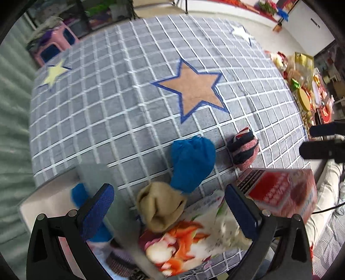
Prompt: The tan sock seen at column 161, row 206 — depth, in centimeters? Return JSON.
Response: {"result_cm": 15}

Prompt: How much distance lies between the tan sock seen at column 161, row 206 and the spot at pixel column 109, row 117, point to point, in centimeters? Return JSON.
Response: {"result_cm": 17}

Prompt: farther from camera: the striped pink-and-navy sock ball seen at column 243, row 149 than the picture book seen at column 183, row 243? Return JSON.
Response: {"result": true}

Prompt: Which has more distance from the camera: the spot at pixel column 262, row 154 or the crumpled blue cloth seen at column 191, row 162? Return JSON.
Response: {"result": "spot at pixel column 262, row 154"}

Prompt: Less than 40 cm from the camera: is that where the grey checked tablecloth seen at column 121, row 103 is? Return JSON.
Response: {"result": true}

